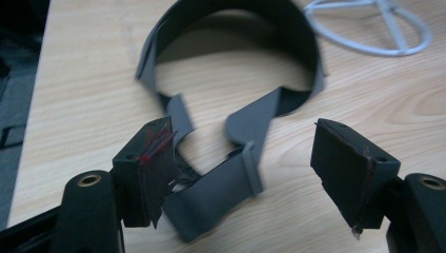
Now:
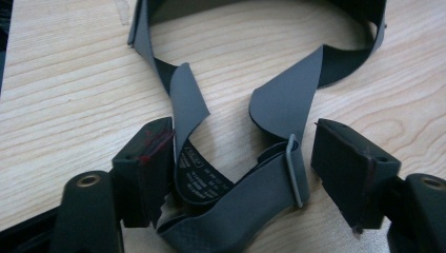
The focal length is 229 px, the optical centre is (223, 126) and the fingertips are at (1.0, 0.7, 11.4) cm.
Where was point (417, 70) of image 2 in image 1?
[350, 107]
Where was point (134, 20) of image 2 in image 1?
[142, 59]
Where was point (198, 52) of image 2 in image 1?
[190, 86]
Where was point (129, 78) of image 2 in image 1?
[134, 103]
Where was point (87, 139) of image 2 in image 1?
[99, 146]
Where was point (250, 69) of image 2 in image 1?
[228, 100]
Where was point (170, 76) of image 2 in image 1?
[167, 102]
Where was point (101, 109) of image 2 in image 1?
[111, 124]
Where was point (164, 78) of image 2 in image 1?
[163, 103]
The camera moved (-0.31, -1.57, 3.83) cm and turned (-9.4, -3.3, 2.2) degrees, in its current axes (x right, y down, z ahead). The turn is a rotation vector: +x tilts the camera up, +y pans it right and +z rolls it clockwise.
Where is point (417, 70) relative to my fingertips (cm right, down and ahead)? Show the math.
Same point in image 1: (350, 107)
Lens distortion: small
With the camera's turn undone = (350, 107) rotated by (9.4, 3.3, -2.2) degrees = (370, 61)
Disparity in x = 370 - 417 = -47 px
Pixels from centre = 370 - 223 = 147 px
Depth = (focal length · move right - pixels from centre · move ahead) / disparity = (229 · (-0.31) - 147 · 3.83) / (-47) = (-70.99 - 563.01) / (-47) = -634 / (-47) = 13.5 cm
Right of the camera ≈ 11.6 cm
Down from the camera ≈ -3.4 cm
Offset = (right, down, depth) - fingertips = (11.6, -3.4, 13.5) - (1.0, 0.7, 11.4) = (10.6, -4.1, 2.1) cm
Between the fingers? no
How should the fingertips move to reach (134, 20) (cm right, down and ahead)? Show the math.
Same point in image 1: (142, 59)
Lens distortion: small
With the camera's turn undone = (142, 59) rotated by (9.4, 3.3, -2.2) degrees = (149, 21)
Disparity in x = 149 - 134 = 15 px
Pixels from centre = 149 - 223 = -74 px
Depth = (focal length · move right - pixels from centre · move ahead) / disparity = (229 · (-0.31) - (-74) · 3.83) / 15 = (-70.99 - (-283.42)) / 15 = 212.43 / 15 = 14.2 cm
Right of the camera = (x - centre x) · depth / focal length = (134 - 223) · 14.2 / 229 = -5.5 cm
Down from the camera = (y - centre y) · depth / focal length = (20 - 126) · 14.2 / 229 = -6.6 cm
Offset = (right, down, depth) - fingertips = (-5.5, -6.6, 14.2) - (1.0, 0.7, 11.4) = (-6.5, -7.3, 2.8) cm
Between the fingers? no
